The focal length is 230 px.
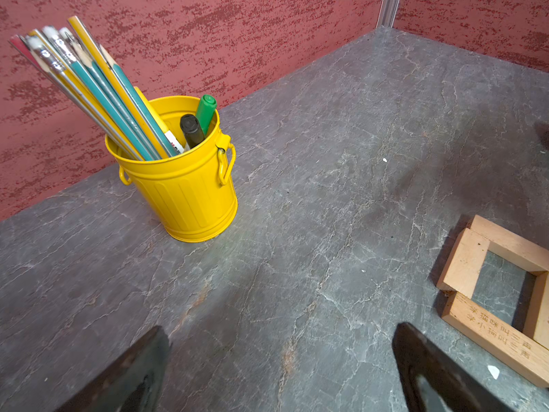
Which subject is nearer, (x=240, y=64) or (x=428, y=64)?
(x=240, y=64)

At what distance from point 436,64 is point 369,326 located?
0.553 m

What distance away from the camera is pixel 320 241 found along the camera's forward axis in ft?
0.862

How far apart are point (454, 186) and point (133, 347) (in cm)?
36.8

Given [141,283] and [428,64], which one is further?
[428,64]

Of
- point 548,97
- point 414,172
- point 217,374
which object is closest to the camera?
point 217,374

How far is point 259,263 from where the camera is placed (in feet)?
0.822

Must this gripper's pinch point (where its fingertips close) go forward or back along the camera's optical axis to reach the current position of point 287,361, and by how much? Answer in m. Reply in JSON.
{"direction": "forward", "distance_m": 0.103}

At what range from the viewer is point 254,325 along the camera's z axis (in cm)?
21.6

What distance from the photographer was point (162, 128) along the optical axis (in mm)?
218

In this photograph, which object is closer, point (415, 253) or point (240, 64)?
point (415, 253)

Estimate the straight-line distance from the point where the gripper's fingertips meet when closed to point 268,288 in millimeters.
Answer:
142

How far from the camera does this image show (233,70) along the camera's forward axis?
0.417 meters

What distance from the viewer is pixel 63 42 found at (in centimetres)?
15.2

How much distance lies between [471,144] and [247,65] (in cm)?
39.6

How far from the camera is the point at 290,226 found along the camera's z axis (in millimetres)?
276

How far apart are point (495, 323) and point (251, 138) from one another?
13.81 inches

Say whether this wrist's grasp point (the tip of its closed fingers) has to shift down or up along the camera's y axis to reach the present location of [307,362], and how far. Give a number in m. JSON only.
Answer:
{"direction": "down", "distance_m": 0.075}

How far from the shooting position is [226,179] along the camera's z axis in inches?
9.05

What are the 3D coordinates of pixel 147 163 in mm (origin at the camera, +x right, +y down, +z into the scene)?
(-98, -30, 180)

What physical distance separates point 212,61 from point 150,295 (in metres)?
0.342

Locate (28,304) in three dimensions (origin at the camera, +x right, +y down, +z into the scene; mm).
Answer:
(-244, 91, 237)

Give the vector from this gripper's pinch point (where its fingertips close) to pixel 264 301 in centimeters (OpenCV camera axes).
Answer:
(-1.3, 3.8, 13.2)

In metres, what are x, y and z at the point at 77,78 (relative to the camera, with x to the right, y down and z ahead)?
(-0.134, -0.082, 0.161)

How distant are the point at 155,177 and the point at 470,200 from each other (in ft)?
1.183

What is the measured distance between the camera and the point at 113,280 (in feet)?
0.812

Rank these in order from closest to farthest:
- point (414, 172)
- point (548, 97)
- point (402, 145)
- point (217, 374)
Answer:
point (217, 374), point (414, 172), point (402, 145), point (548, 97)
